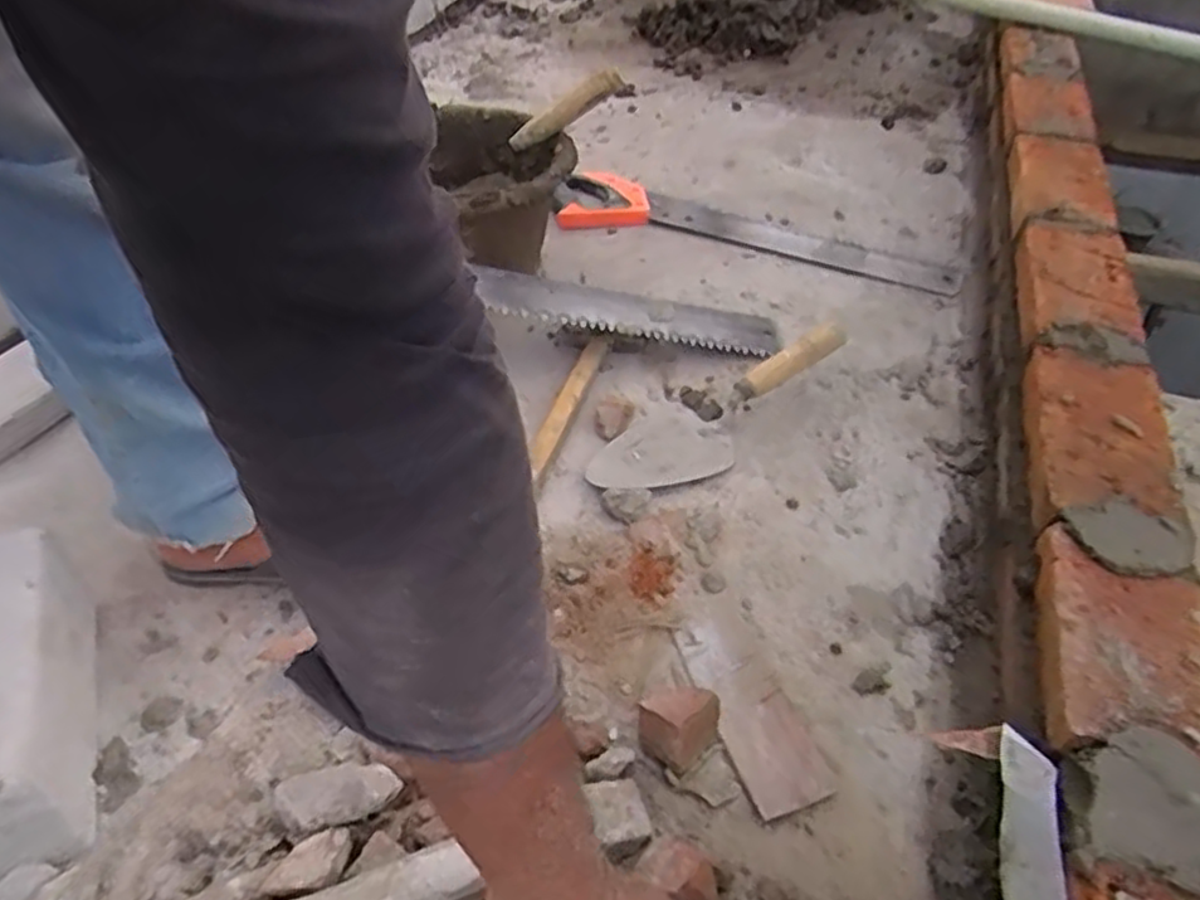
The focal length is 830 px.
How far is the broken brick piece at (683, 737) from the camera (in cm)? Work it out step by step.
Edges: (678, 687), (678, 776)
Real size ≈ 6.1 cm
Size in the image = 776 - 687 = 89 px
Depth = focal length × real size / size in the image = 830 × 6.1 / 89 = 56.9 cm
